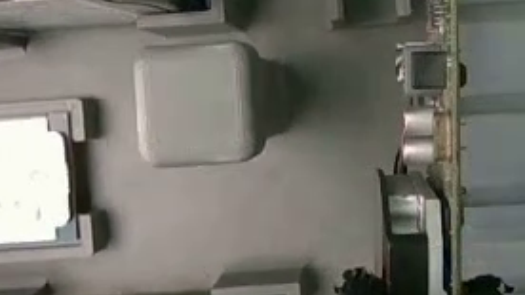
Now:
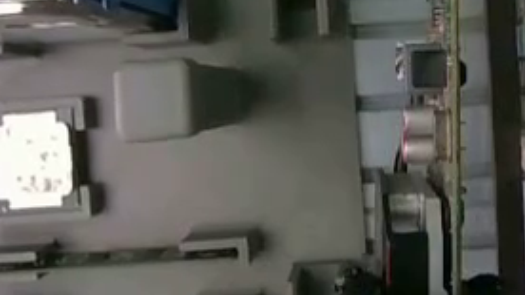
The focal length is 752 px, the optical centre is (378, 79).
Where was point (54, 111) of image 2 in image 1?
[45, 116]
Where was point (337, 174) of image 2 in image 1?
hidden
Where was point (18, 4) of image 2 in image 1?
out of view
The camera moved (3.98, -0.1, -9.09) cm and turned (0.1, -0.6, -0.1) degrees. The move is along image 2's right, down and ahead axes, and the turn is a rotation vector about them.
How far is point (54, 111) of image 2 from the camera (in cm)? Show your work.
Match in image 1: (45, 116)
Lens distortion: small
Corrected for the turn = (45, 116) rotated by (-0.1, 0.6, 0.1) degrees = (54, 117)
Disparity in y = 117 - 111 = 6 px, too small to triangulate
Depth by eye ≈ 39.6 cm
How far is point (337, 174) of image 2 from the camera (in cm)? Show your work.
Match in image 1: hidden, so can't triangulate
Depth by eye ≈ 41.2 cm
